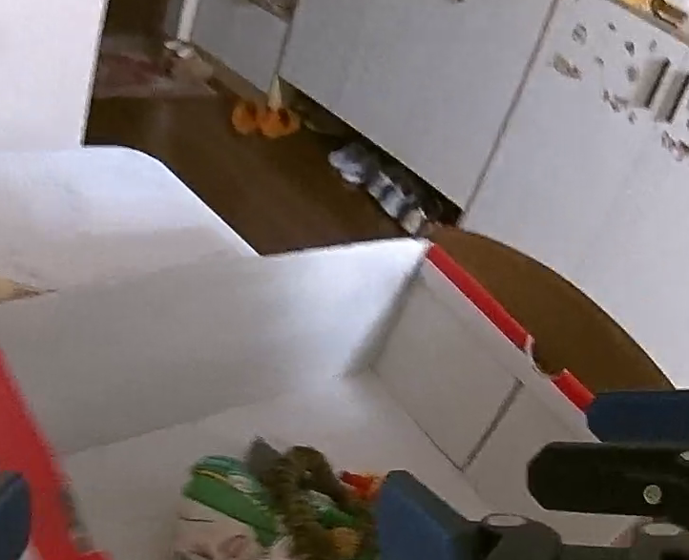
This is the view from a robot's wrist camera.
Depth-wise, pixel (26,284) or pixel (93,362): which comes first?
pixel (93,362)
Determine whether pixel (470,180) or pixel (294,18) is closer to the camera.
pixel (470,180)
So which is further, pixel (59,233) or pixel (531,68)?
pixel (531,68)
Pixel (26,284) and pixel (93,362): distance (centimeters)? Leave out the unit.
16.4
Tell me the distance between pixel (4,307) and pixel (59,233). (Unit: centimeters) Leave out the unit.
25.3
